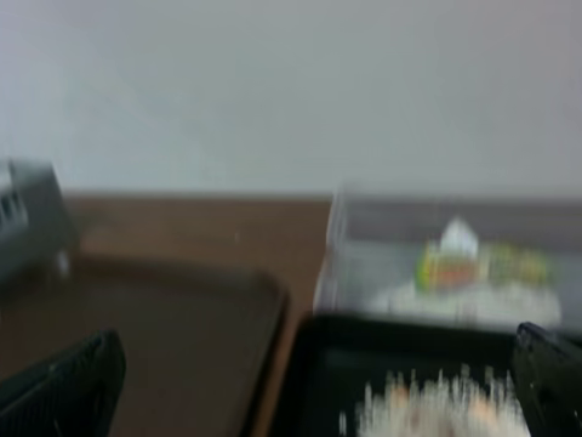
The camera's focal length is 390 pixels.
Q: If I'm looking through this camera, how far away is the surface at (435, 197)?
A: 605mm from the camera.
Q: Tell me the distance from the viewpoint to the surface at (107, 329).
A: Depth: 371mm.
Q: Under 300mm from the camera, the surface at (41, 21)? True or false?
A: false
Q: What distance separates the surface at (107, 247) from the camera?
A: It's roughly 510mm from the lens.
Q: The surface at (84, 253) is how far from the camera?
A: About 496mm.
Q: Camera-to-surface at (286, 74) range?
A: 551mm, roughly.
